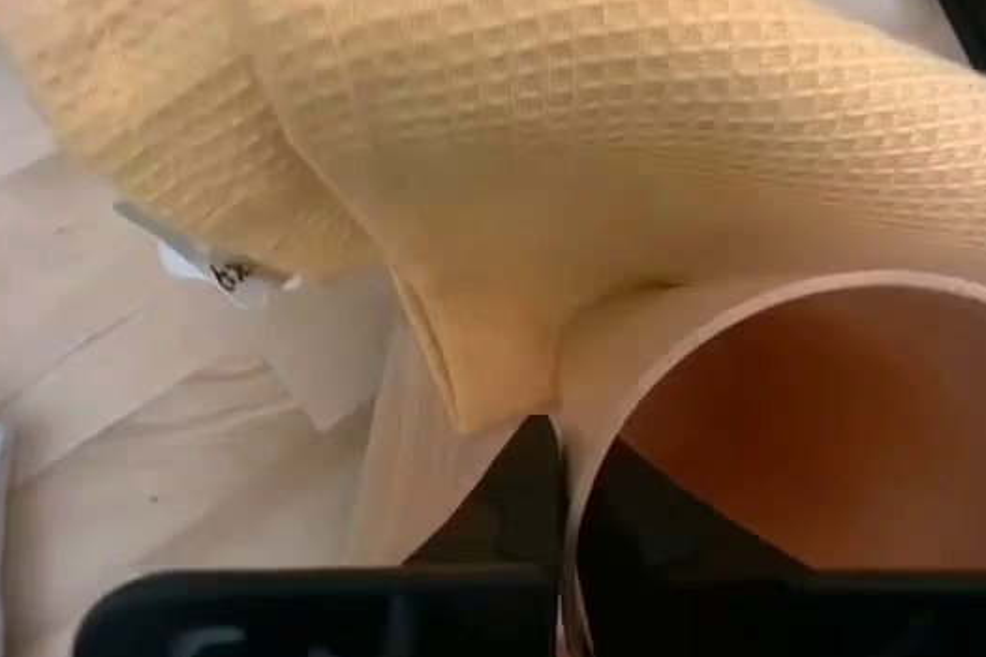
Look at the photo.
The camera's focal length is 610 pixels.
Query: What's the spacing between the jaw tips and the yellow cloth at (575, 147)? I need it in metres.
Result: Around 0.051 m
